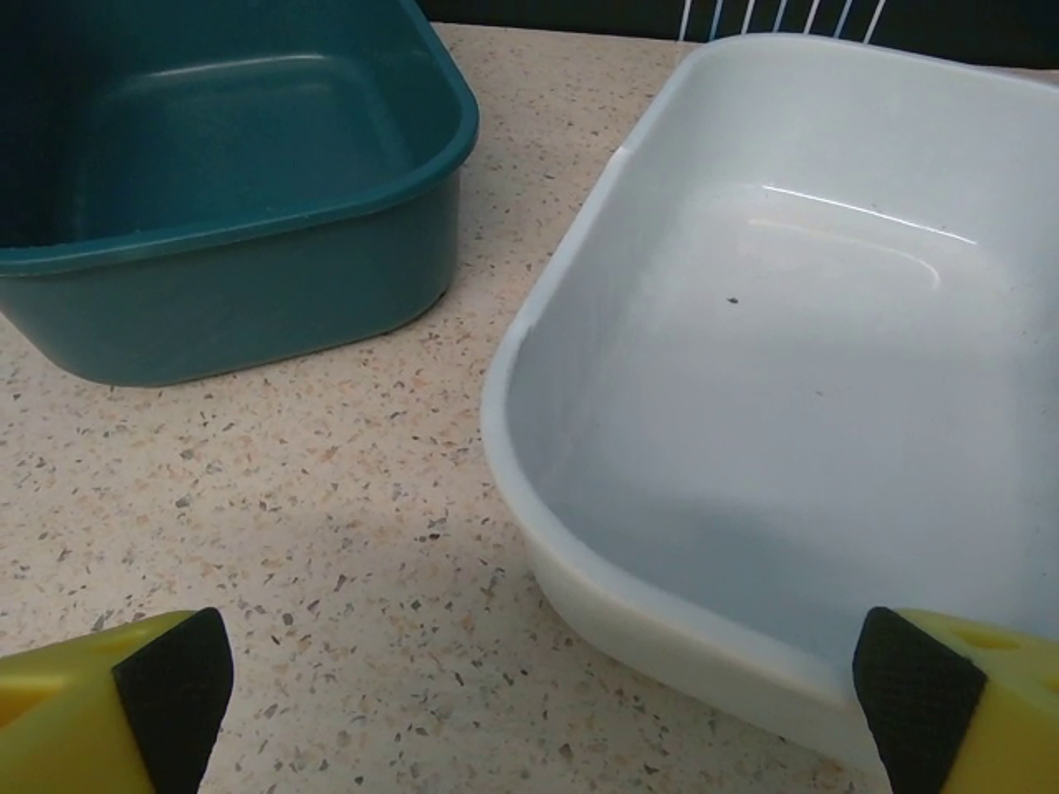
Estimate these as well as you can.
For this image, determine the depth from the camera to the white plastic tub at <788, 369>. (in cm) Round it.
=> 23 cm.
